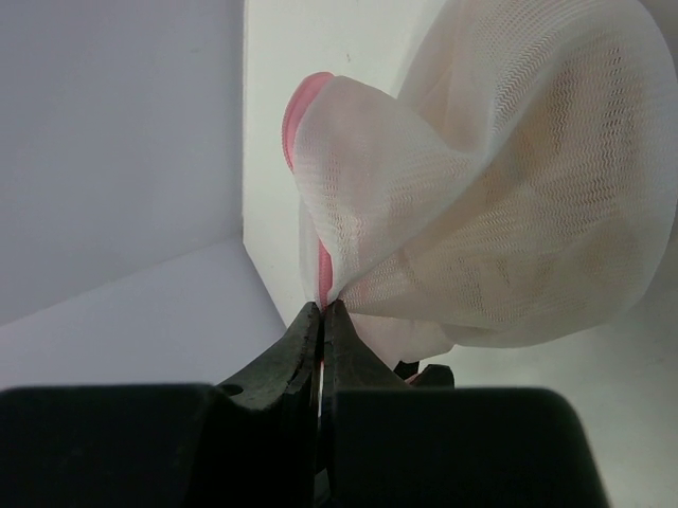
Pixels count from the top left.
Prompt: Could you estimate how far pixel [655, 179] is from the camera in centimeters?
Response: About 15.3 cm.

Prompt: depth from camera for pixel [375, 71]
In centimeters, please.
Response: Roughly 30.7 cm.

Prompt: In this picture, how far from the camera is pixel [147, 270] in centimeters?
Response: 90.1 cm from the camera.

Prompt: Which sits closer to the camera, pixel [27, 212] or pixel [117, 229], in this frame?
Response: I'd say pixel [27, 212].

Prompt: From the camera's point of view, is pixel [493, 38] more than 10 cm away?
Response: yes

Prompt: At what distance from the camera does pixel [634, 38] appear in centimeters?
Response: 14.6 cm from the camera.

